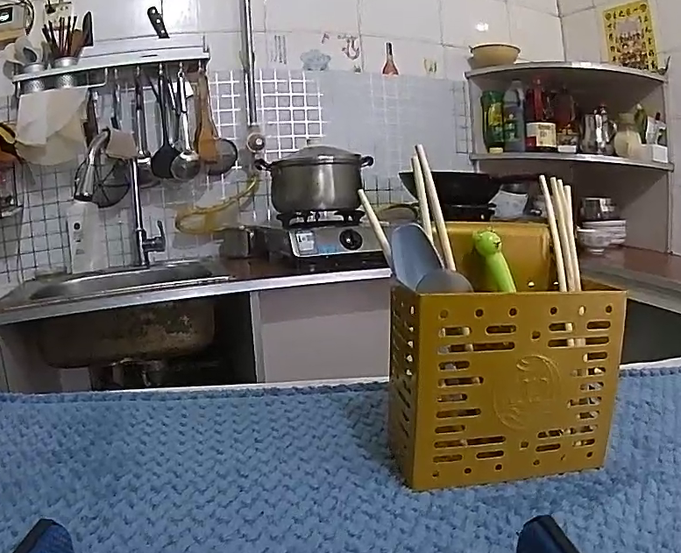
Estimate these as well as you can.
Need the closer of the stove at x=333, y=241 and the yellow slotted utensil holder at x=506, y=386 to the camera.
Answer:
yellow slotted utensil holder
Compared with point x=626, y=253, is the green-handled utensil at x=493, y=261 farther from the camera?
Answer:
no
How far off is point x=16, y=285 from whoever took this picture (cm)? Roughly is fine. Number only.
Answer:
148
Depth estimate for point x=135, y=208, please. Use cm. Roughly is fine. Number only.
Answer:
145
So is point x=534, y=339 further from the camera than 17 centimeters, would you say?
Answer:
yes
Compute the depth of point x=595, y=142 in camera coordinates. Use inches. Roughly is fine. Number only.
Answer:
66
